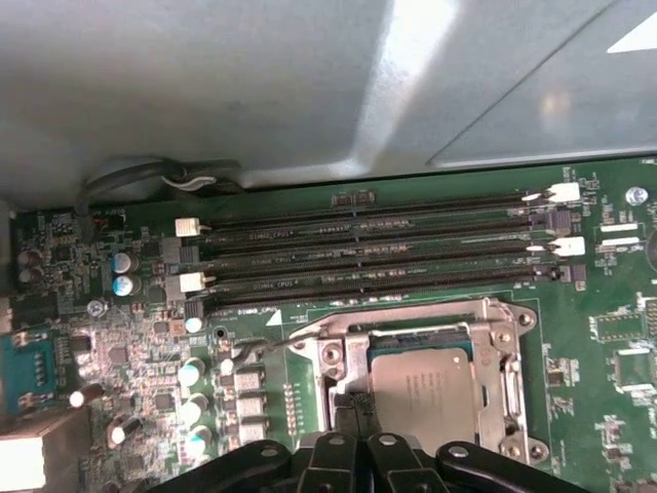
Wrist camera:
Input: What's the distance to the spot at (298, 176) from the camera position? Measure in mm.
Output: 164 mm
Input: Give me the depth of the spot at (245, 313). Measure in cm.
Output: 16.7 cm
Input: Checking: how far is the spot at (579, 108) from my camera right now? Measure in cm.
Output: 10.2 cm
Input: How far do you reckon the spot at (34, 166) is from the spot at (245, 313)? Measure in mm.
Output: 88 mm
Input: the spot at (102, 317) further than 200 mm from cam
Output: no
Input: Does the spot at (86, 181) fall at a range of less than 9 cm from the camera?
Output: no
